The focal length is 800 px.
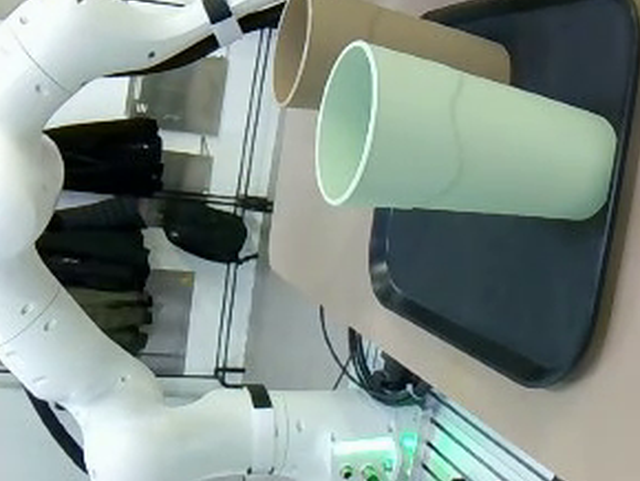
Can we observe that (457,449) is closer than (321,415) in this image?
Yes

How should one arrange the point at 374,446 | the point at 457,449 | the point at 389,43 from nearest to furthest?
the point at 389,43 < the point at 457,449 < the point at 374,446

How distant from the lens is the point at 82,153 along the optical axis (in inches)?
153.23

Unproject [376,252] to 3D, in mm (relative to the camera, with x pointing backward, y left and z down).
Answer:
(-748, -52, 11)

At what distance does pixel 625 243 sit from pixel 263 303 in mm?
3953

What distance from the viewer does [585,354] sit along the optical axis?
0.453 meters

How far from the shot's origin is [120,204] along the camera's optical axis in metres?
3.988

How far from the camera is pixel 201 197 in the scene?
169.68 inches

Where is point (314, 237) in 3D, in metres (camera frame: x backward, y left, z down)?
(-0.966, 0.007, -0.004)

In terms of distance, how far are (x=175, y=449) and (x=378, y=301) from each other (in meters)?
0.338

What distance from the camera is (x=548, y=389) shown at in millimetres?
486

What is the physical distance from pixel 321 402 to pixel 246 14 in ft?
1.579

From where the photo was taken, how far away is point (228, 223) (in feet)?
13.874

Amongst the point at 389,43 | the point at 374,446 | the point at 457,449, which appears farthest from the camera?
the point at 374,446

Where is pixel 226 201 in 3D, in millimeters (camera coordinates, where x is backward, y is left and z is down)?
(-4361, 512, -215)

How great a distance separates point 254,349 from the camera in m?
4.387

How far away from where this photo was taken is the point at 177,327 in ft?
14.519

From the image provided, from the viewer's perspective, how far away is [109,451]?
90.3 cm

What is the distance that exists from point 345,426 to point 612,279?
582 millimetres

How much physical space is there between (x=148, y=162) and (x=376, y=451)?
128.51 inches

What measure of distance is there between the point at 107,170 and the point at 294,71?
3546 millimetres

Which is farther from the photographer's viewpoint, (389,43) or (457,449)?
(457,449)
